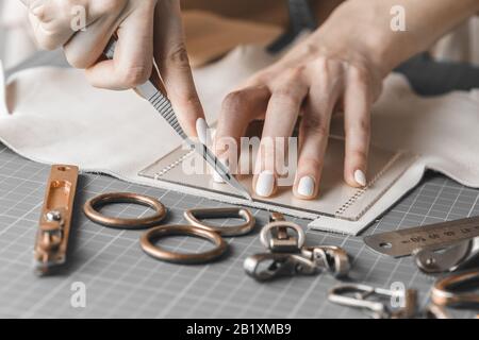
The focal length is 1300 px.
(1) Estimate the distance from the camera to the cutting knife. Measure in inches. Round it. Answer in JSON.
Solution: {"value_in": 25}
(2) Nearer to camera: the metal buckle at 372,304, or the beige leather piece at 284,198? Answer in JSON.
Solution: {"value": "metal buckle"}
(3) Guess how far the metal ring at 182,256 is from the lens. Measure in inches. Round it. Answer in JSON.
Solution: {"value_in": 22}
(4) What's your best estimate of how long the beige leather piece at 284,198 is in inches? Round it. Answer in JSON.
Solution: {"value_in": 5}
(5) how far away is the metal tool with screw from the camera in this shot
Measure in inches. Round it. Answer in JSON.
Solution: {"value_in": 23}
